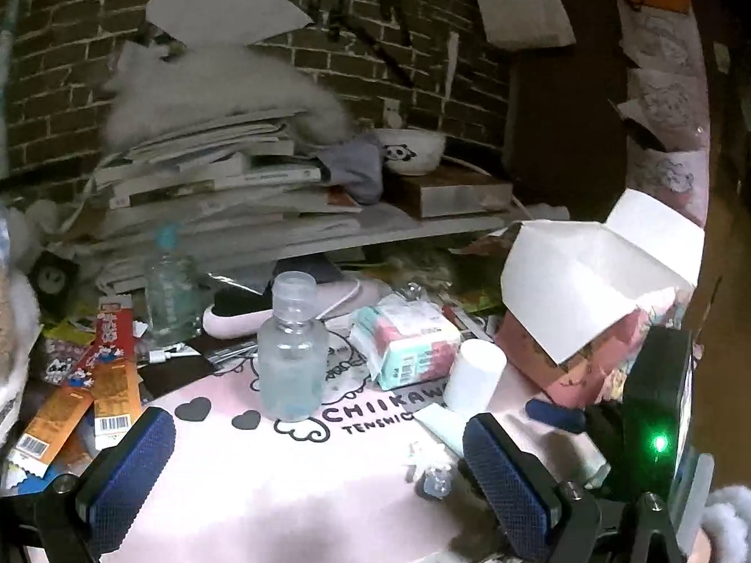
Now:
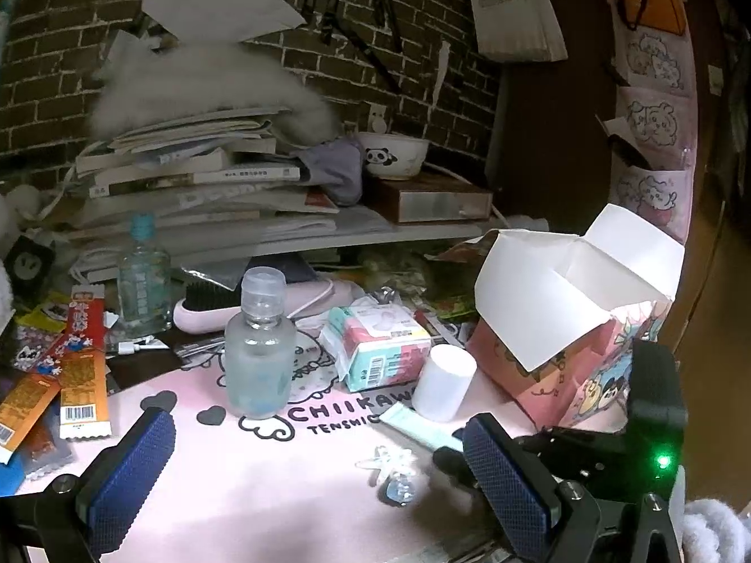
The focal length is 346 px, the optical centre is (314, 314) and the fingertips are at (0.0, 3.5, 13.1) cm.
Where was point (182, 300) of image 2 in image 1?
[210, 306]
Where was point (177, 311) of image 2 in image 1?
[206, 318]
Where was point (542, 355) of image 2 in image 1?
[569, 347]
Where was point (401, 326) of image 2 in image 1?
[430, 323]
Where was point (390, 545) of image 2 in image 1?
[425, 541]
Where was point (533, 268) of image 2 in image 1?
[557, 258]
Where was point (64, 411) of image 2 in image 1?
[99, 422]
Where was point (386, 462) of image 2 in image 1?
[421, 458]
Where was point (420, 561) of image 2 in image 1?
[456, 555]
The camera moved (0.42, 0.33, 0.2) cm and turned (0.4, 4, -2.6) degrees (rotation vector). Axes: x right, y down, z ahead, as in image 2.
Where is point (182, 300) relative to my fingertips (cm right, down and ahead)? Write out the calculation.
Same point in image 1: (210, 306)
Lens distortion: small
Corrected for the turn = (210, 306) rotated by (-0.4, -4, 2.6) degrees = (184, 303)
Shift in y = 303 - 300 = 3 px, too small to triangulate
Depth by eye: about 31.5 cm
Right of the camera: about -12.7 cm
Down from the camera: about -1.4 cm
Offset = (right, down, depth) - fingertips = (-12.7, -1.4, 31.5) - (0.0, 3.5, 13.1) = (-12.7, -4.9, 18.4) cm
Would closing now pinch that exact spot? no
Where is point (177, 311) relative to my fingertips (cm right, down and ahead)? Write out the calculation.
Same point in image 1: (206, 318)
Lens distortion: small
Corrected for the turn = (206, 318) rotated by (-0.4, -4, 2.6) degrees = (179, 315)
Shift in y = 315 - 311 = 4 px, too small to triangulate
Depth by eye: about 30.8 cm
Right of the camera: about -13.0 cm
Down from the camera: about -0.3 cm
Offset = (right, down, depth) - fingertips = (-13.0, -0.3, 30.8) - (0.0, 3.5, 13.1) = (-13.0, -3.8, 17.7) cm
Would closing now pinch that exact spot? no
